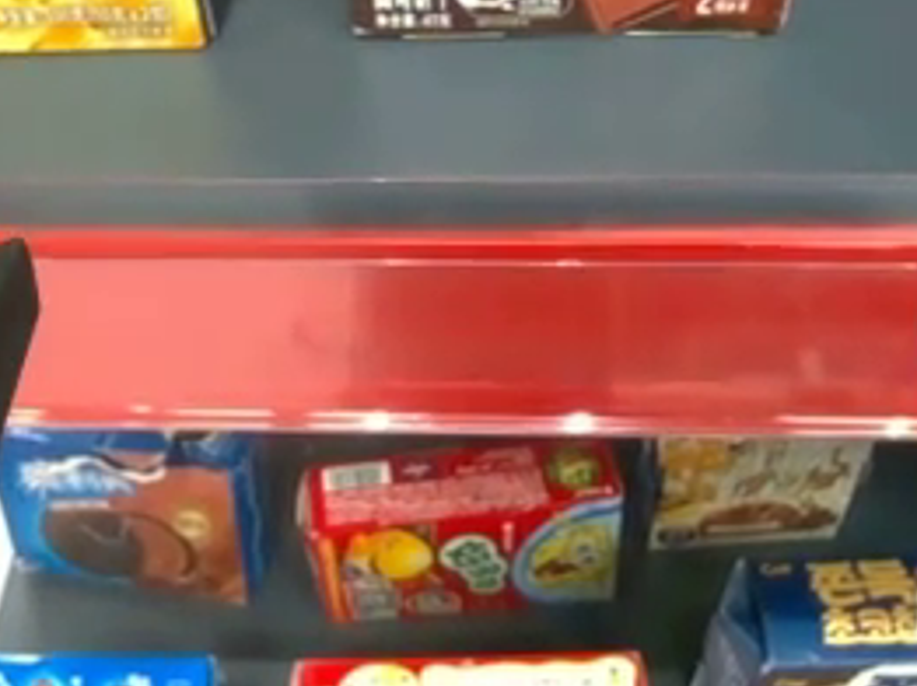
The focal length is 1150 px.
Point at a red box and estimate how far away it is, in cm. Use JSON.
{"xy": [453, 530], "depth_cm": 50.2}
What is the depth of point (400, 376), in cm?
20.8
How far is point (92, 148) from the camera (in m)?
0.216
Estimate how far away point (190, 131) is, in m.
0.219
